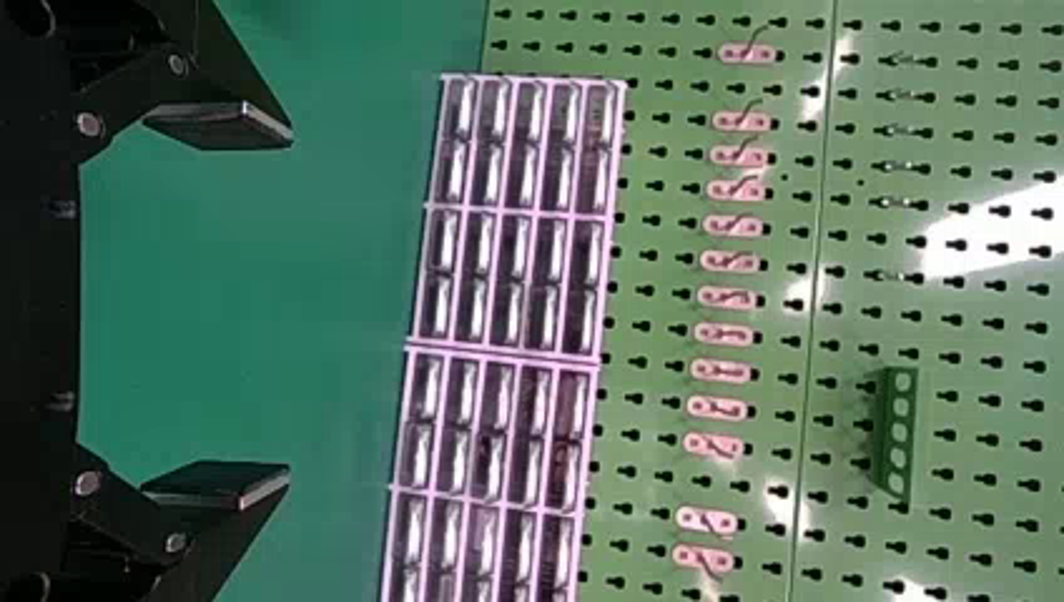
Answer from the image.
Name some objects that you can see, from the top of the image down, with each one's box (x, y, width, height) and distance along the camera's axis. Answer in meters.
1. green perforated board: [484, 0, 580, 602], 0.714 m
2. pink plastic clip: [718, 43, 60, 22], 0.764 m
3. pink plastic clip: [713, 110, 60, 23], 0.755 m
4. pink plastic clip: [710, 145, 60, 23], 0.750 m
5. pink plastic clip: [708, 176, 60, 27], 0.746 m
6. pink plastic clip: [703, 216, 62, 22], 0.745 m
7. silver metal part: [512, 216, 20, 62], 0.628 m
8. pink plastic clip: [700, 251, 60, 22], 0.741 m
9. pink plastic clip: [698, 286, 60, 25], 0.741 m
10. pink plastic clip: [695, 321, 60, 25], 0.736 m
11. pink plastic clip: [693, 359, 60, 25], 0.734 m
12. green terminal block: [873, 369, 45, 135], 0.662 m
13. pink plastic clip: [688, 396, 60, 25], 0.731 m
14. silver metal part: [449, 431, 20, 63], 0.614 m
15. pink plastic clip: [683, 434, 62, 28], 0.722 m
16. silver metal part: [522, 441, 23, 66], 0.598 m
17. silver metal part: [404, 499, 23, 65], 0.614 m
18. pink plastic clip: [675, 507, 63, 32], 0.715 m
19. pink plastic clip: [673, 544, 62, 33], 0.713 m

